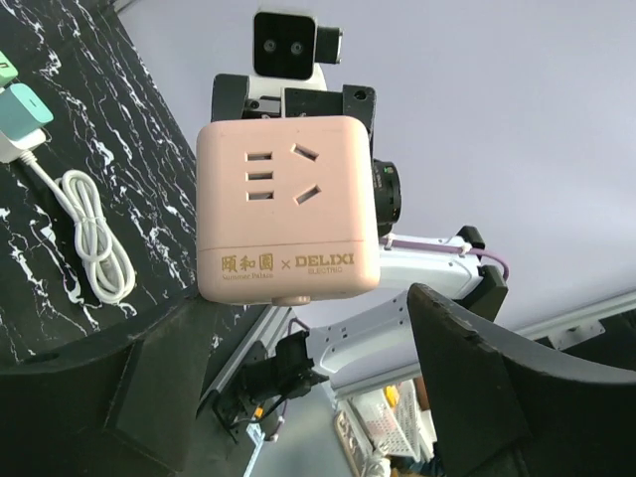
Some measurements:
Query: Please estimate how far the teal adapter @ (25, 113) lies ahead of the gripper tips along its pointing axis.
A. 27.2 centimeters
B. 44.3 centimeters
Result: A
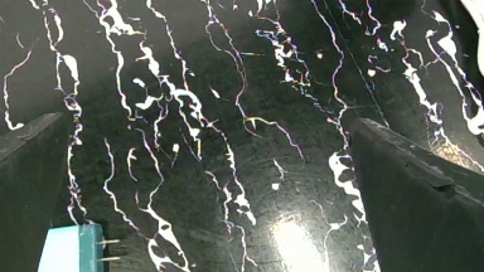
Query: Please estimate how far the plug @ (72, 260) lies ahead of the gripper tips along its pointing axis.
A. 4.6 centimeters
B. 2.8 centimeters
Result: A
